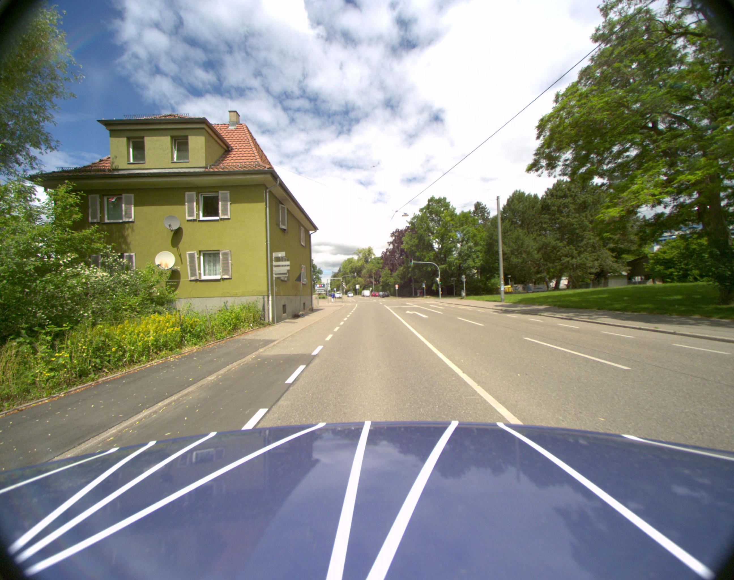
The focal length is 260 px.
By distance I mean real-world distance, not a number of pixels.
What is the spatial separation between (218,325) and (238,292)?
10.1 feet

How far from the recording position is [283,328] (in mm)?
12020

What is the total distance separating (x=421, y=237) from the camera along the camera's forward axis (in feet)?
155

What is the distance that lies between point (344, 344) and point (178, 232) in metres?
9.80

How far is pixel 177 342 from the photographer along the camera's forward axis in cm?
682

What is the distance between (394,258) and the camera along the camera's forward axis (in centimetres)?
7039

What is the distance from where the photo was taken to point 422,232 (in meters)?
46.0

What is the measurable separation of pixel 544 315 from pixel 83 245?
17734 millimetres

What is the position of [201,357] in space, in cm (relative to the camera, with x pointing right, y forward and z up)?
(-437, 676, -168)

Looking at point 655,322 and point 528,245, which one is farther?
point 528,245

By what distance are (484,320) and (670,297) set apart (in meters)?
13.2

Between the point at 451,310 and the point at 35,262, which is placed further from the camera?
the point at 451,310

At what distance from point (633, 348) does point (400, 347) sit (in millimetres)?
6092

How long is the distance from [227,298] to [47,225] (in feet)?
22.6

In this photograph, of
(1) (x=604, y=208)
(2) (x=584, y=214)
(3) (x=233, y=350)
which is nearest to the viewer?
(3) (x=233, y=350)

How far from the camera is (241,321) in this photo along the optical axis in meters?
10.0

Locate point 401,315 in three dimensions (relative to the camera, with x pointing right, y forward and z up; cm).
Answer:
(215, 1699, -146)

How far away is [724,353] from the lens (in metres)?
6.22

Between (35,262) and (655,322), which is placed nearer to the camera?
(35,262)

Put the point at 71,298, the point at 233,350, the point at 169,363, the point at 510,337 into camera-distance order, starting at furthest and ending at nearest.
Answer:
the point at 510,337
the point at 233,350
the point at 169,363
the point at 71,298

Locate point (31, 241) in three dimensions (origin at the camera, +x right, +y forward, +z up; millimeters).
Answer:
(-6439, 4919, 983)

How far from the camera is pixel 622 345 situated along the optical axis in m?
7.06

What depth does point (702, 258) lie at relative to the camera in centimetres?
1132
